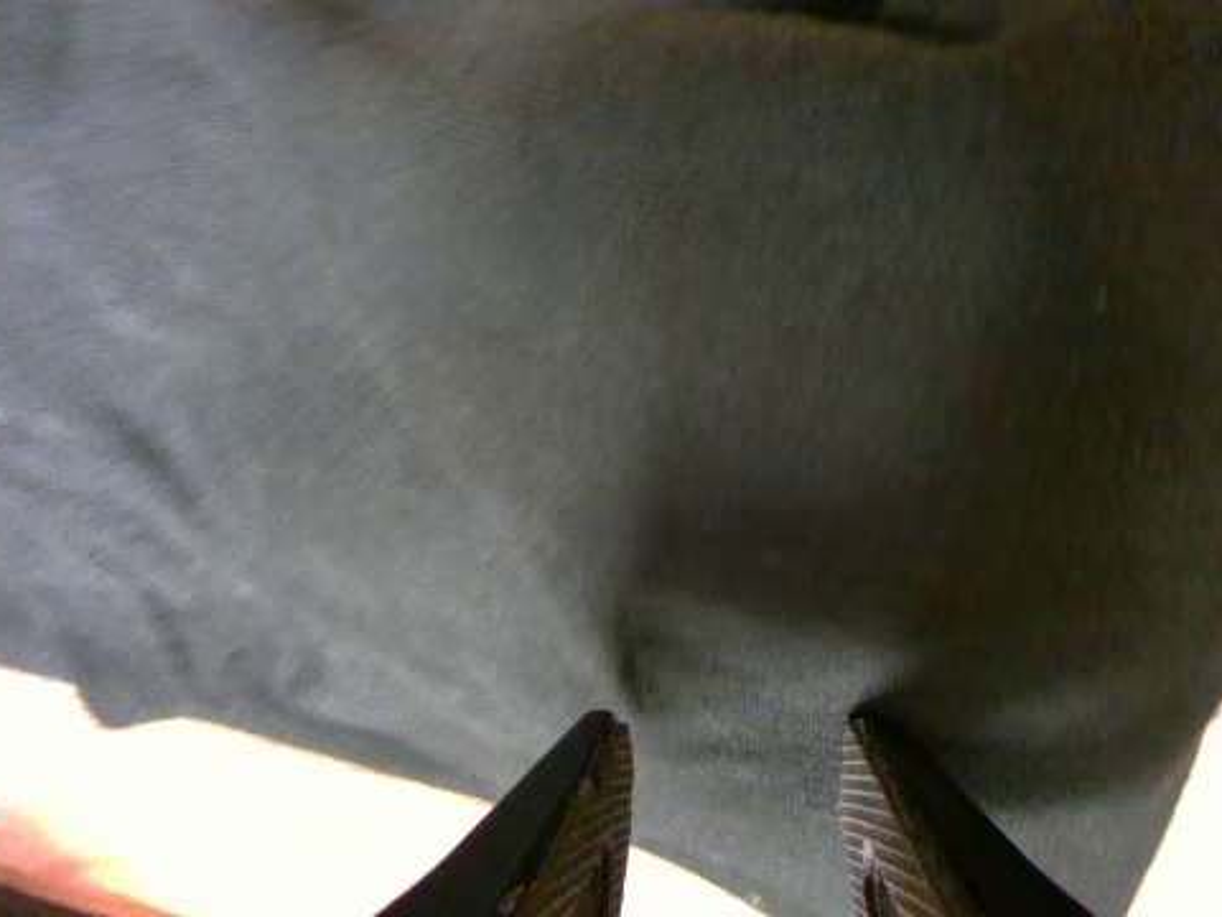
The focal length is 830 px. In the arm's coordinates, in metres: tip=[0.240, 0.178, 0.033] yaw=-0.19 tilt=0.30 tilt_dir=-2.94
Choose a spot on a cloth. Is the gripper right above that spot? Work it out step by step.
Cloth: at (716, 368)
Going straight down, the gripper lands at: (799, 571)
Gap right in the picture ≈ -0.012 m
Gap up in the picture ≈ 0.030 m
Picture right, in the arm's axes = (cos(yaw), sin(yaw)) = (cos(-0.19), sin(-0.19)) = (0.982, -0.189)
Picture up, in the arm's axes = (-sin(yaw), cos(yaw)) = (0.189, 0.982)
Move = gap right * picture right + gap up * picture up = -0.012 * (0.982, -0.189) + 0.030 * (0.189, 0.982) = (-0.006, 0.032) m
Goal = tip + move = (0.240, 0.178) + (-0.006, 0.032) = (0.234, 0.210) m
Distance to move = sqrt((-0.006)^2 + 0.032^2) = 0.033 m
Lined up (within 0.02 m)? 0.033 >= 0.02, so no
